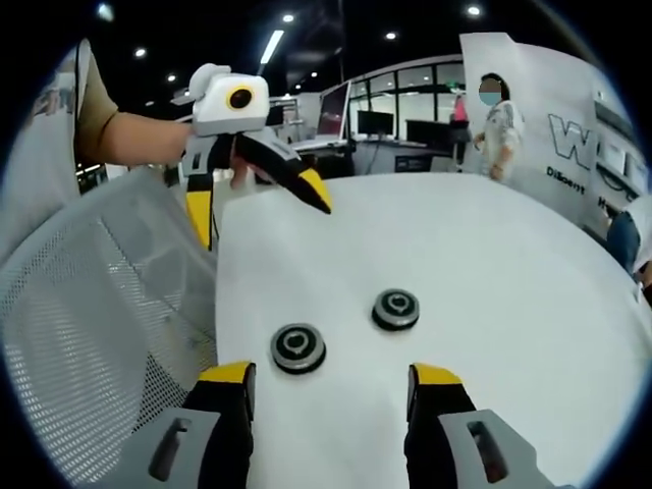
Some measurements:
Which sits closer to the camera, pixel 444,383 or pixel 466,215, in this frame? -> Pixel 444,383
At what distance from the camera does pixel 434,231 appear? -> 0.336m
distance from pixel 208,183 to pixel 466,215? -> 0.477m
